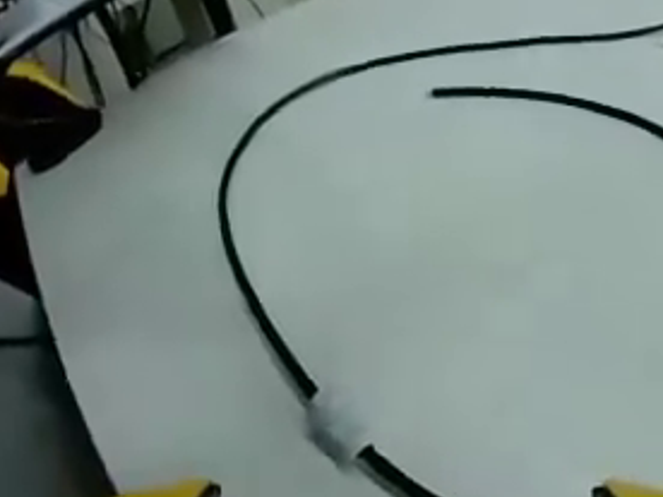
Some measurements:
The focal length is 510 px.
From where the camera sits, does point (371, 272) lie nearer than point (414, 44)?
yep
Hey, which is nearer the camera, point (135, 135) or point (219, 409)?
point (219, 409)
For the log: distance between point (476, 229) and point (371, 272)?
about 6.5 cm
